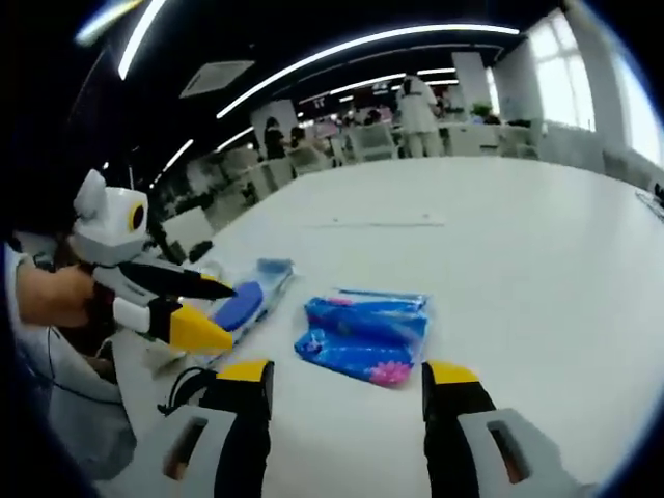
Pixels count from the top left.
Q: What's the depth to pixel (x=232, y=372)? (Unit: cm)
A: Around 8.2 centimeters.
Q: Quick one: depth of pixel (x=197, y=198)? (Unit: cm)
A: That's 416.6 centimeters.
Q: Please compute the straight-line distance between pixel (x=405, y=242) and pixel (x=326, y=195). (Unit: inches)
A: Best guess: 16.4 inches.
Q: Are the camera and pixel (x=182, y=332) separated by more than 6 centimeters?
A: Yes
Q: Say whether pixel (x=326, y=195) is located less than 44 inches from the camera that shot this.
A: Yes
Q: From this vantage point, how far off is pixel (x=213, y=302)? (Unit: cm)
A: Somewhere near 34.9 centimeters.
